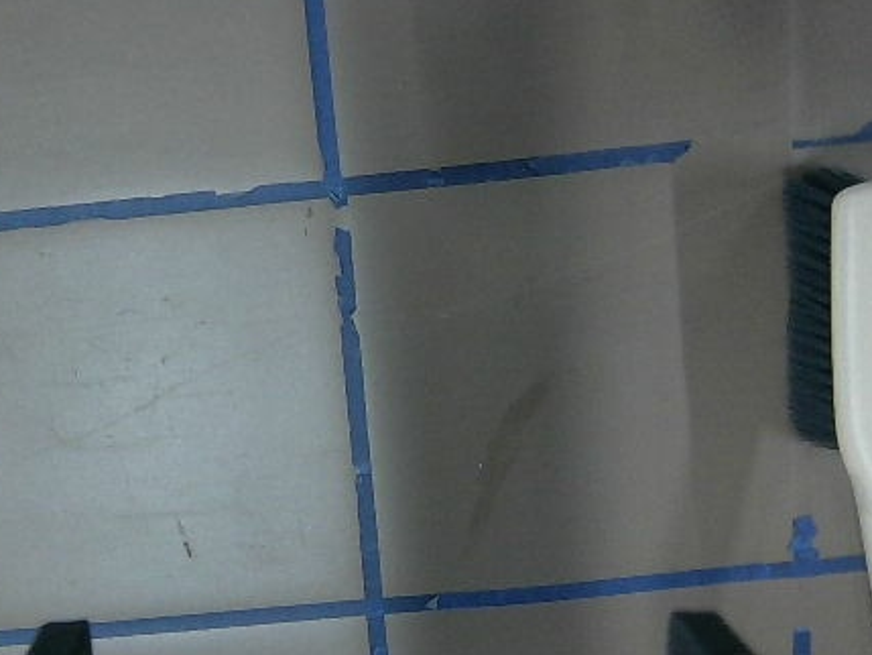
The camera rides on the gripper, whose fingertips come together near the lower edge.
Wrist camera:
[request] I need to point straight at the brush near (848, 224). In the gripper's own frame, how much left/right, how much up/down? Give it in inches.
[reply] 9.5 inches right, 2.5 inches up
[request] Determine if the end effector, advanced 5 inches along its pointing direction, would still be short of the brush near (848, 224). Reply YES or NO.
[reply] YES
